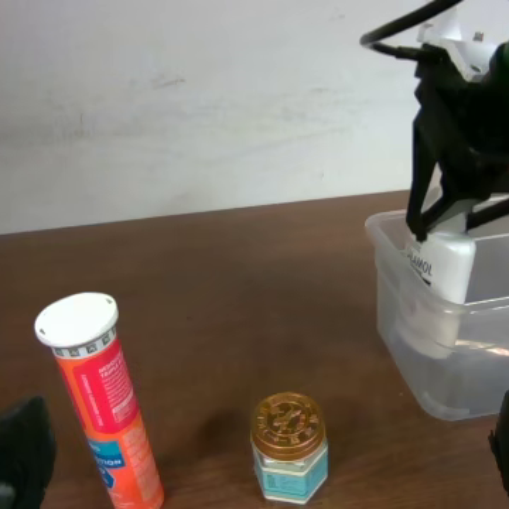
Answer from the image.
best vertical move in the frame to get away from the small gold-lidded jar: up
Horizontally, the white cap at (77, 318) falls on this side of the gripper in the photo: left
To get to the spot where the small gold-lidded jar at (287, 419) is, the white cap at (77, 318) should go, by the camera's axes, 0.09 metres right, 0.06 metres down and 0.05 metres forward.
